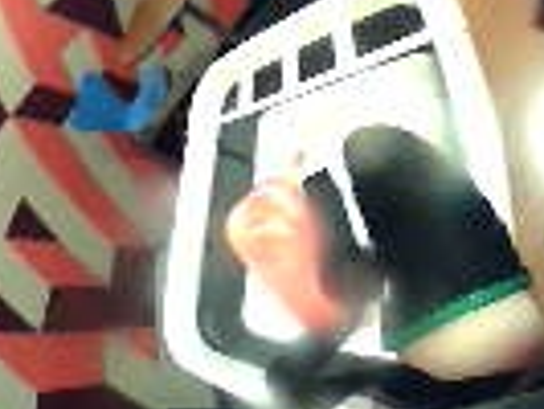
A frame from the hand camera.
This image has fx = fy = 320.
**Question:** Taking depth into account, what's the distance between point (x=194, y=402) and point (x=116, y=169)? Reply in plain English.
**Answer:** A straight line from point (x=194, y=402) to point (x=116, y=169) would be 1.50 meters long.

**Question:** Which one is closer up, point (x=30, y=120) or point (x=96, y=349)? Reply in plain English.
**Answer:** Between point (x=96, y=349) and point (x=30, y=120), the nearer to the camera turns out to be point (x=96, y=349).

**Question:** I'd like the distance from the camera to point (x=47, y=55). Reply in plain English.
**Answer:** The range from the camera to point (x=47, y=55) is 1.62 meters.

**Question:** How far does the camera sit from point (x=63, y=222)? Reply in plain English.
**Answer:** Along the camera's viewing axis, point (x=63, y=222) is 1.47 meters out.

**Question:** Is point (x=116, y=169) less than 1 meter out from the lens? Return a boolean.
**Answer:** false

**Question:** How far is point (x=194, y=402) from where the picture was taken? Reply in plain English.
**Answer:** Point (x=194, y=402) has a depth from the camera of 1.33 meters.

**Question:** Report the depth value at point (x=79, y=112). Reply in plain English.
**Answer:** Point (x=79, y=112) sits 1.48 meters from the camera.

